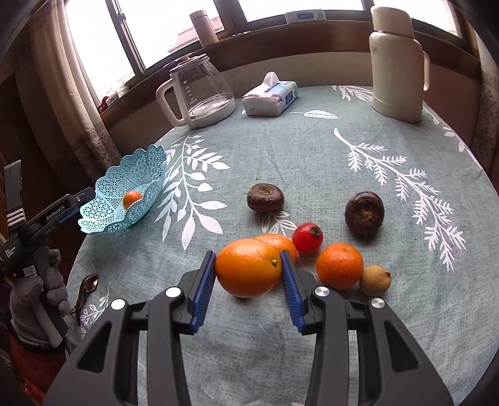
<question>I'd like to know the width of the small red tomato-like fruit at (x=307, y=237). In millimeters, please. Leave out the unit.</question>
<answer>27</answer>
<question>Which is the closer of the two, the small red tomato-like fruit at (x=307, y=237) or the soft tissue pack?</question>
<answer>small red tomato-like fruit</answer>
